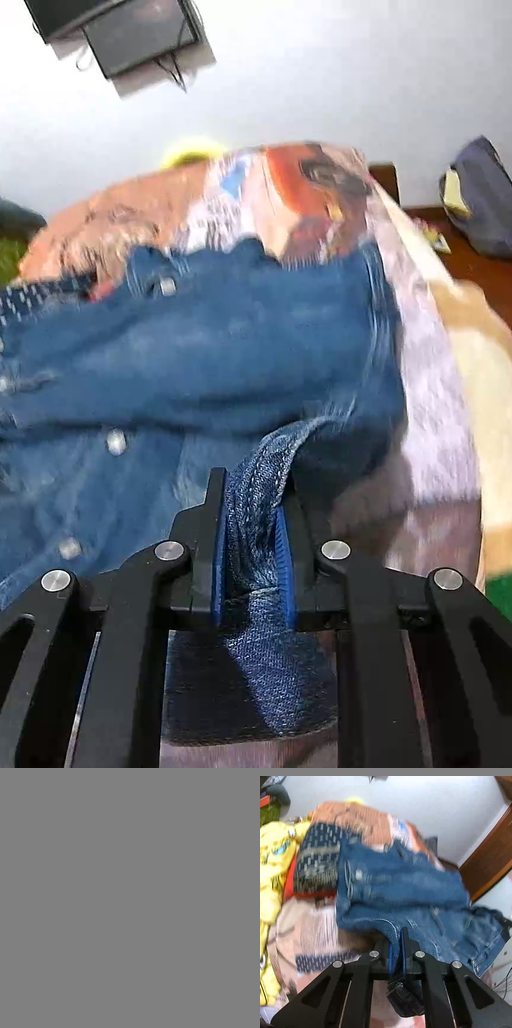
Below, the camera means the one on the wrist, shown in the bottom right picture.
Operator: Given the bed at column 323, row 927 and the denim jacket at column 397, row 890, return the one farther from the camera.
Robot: The denim jacket
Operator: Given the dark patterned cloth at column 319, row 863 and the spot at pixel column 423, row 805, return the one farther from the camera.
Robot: The spot at pixel column 423, row 805
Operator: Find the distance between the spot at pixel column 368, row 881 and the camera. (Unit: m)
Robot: Roughly 0.264 m
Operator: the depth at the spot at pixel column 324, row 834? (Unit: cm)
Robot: Roughly 27.6 cm
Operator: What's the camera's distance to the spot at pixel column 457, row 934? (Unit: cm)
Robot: Roughly 27.9 cm
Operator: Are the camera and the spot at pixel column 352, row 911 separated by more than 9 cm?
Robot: Yep
